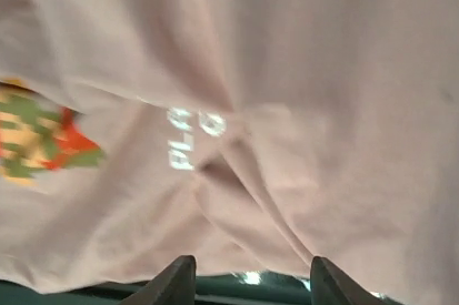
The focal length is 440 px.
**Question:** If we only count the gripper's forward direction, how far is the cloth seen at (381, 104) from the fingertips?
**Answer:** About 10.6 centimeters

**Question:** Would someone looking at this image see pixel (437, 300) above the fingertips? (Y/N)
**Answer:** N

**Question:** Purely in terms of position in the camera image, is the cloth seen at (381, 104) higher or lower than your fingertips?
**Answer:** Higher

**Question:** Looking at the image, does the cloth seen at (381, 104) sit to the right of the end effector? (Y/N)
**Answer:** Y

